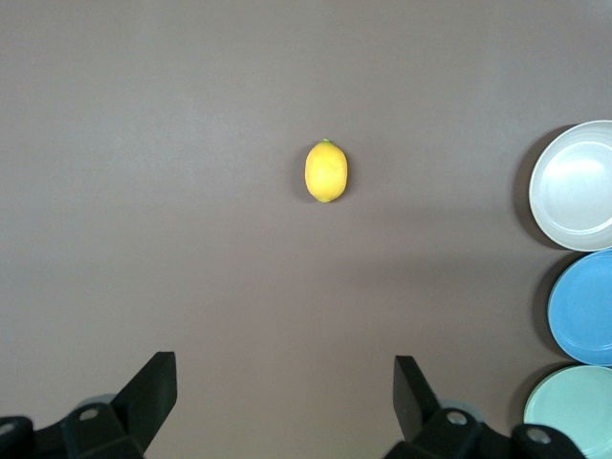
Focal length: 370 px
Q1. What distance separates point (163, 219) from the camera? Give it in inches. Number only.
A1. 23.4

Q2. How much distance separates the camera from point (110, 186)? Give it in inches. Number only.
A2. 23.2

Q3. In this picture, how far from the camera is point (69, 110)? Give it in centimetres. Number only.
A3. 57.1

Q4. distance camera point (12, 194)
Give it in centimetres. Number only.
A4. 59.1

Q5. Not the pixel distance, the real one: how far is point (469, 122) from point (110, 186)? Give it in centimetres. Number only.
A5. 57.2

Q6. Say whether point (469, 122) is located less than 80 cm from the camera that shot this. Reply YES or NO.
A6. YES

